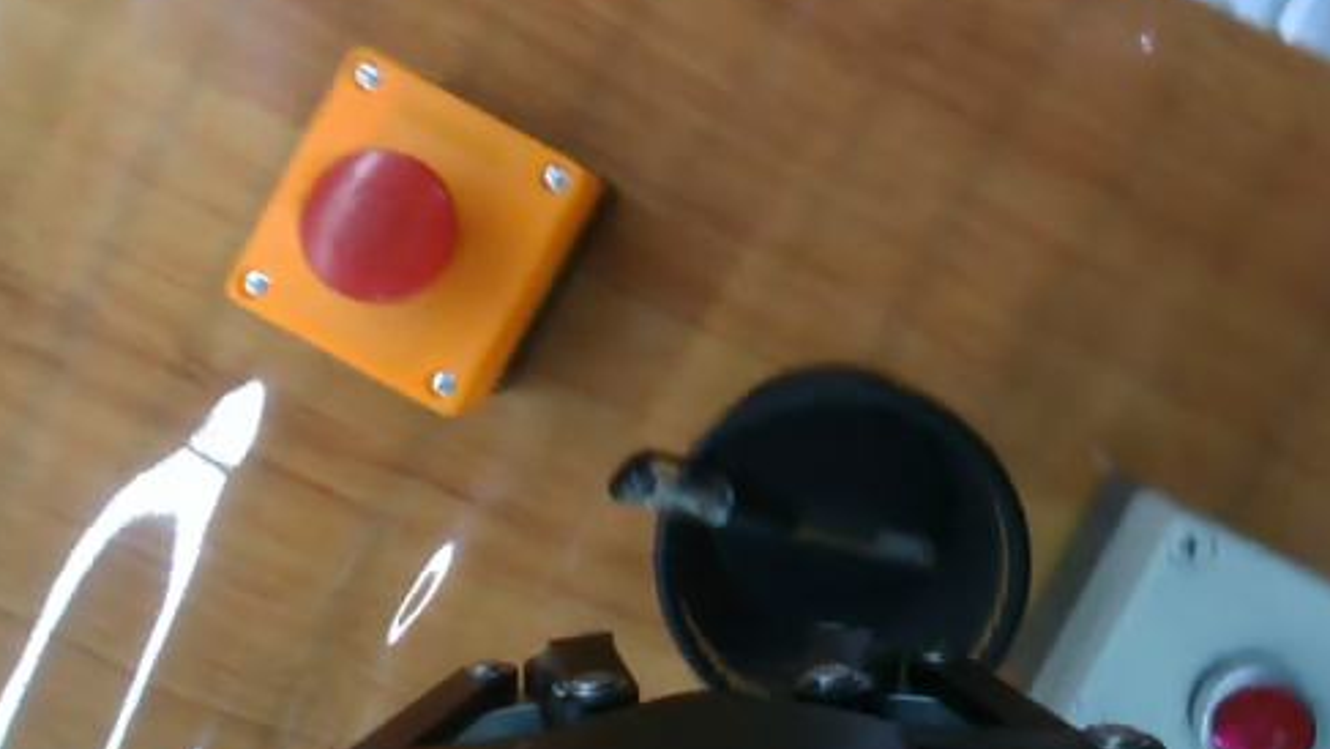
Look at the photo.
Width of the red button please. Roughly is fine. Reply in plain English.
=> That'd be about 4 cm.
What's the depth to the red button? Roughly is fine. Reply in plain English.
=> Looks like 31 cm.
